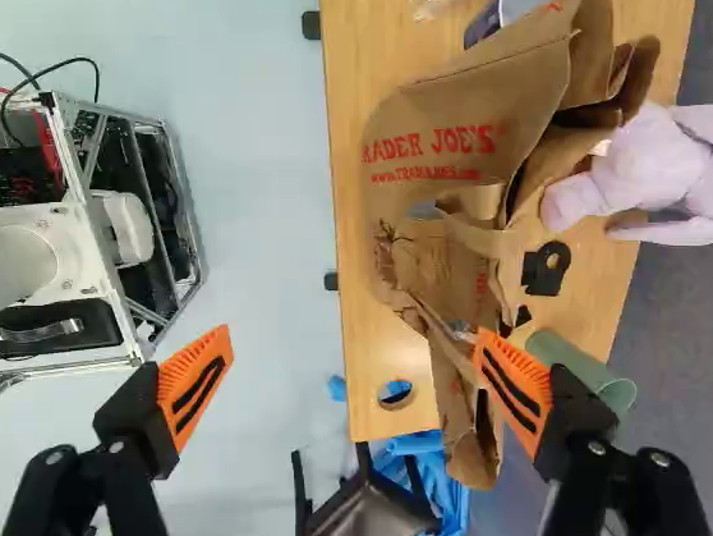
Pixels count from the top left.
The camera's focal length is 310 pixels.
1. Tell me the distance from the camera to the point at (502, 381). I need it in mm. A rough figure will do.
112
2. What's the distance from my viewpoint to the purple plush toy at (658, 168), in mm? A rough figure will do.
405
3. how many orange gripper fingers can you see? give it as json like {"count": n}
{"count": 2}
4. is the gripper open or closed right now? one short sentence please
the gripper is open.
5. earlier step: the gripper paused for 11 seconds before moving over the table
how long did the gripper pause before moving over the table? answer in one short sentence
it paused for 11 seconds.
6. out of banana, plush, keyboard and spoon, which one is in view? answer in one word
plush
